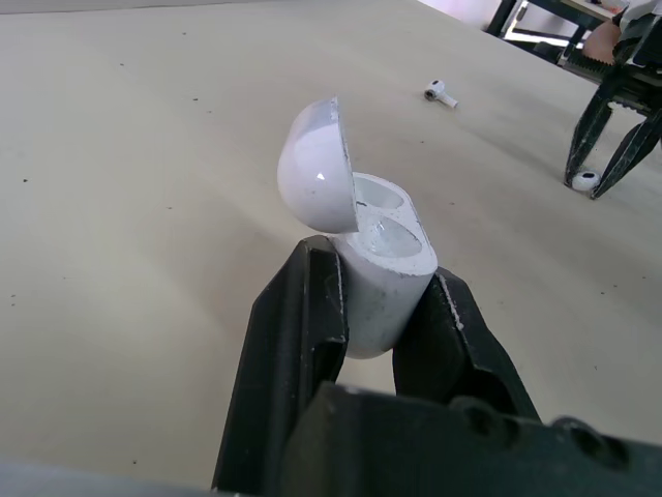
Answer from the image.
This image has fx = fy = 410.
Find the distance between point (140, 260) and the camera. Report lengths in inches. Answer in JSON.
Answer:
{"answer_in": 5.0}
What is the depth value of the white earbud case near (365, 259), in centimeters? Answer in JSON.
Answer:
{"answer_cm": 7.3}
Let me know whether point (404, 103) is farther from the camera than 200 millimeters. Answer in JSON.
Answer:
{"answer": true}
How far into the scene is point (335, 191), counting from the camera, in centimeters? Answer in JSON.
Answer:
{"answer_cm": 7.1}
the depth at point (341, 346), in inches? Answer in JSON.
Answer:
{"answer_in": 2.4}
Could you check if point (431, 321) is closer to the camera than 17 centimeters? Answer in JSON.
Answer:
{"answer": true}
